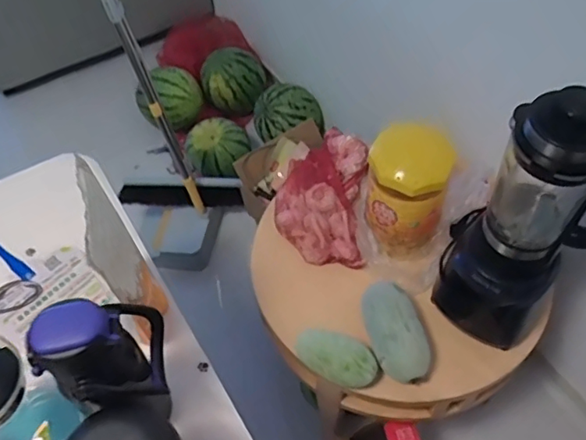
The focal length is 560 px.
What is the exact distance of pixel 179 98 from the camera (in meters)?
1.834

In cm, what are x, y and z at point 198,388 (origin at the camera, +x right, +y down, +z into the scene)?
(-11.7, 21.0, 69.7)

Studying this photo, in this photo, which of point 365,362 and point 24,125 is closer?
point 365,362

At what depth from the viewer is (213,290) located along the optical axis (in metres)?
1.674

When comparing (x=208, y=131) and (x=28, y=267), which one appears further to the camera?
(x=208, y=131)

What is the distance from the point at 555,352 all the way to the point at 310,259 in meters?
0.698

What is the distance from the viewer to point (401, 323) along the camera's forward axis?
91.6cm

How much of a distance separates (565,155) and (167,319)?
54.5cm

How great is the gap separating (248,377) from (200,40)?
110.6 cm

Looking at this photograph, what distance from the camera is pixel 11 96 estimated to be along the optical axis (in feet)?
7.216

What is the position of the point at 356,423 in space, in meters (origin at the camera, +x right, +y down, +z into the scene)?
(0.127, 0.407, 1.102)

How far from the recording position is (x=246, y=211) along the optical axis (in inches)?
64.02

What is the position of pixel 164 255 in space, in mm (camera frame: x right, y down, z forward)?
(-368, 104, 1631)

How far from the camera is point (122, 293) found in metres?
0.621

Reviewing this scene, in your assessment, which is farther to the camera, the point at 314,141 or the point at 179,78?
the point at 179,78

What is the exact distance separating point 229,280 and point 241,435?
1026 millimetres

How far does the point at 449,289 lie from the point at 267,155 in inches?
30.86

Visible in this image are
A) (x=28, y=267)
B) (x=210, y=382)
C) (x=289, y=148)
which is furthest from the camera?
(x=289, y=148)

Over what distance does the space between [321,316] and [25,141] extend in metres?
1.573

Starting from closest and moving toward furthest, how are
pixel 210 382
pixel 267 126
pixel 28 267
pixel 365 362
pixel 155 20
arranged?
pixel 210 382 → pixel 28 267 → pixel 365 362 → pixel 267 126 → pixel 155 20

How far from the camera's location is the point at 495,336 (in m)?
0.991

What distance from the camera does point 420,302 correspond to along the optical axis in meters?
1.044

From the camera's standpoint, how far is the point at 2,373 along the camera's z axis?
0.557 meters
